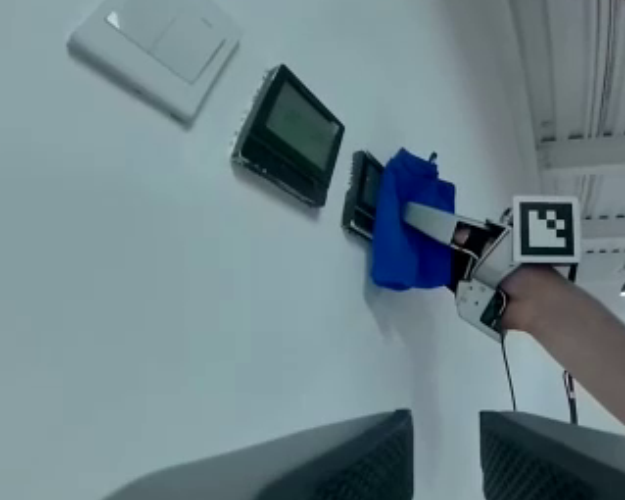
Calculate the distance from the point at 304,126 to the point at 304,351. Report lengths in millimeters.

180

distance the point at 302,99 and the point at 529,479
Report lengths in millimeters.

273

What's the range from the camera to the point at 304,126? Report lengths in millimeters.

241

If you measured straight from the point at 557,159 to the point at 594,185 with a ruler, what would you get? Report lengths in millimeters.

430

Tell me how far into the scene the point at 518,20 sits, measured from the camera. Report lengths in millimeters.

844

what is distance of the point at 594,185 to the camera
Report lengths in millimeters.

1324

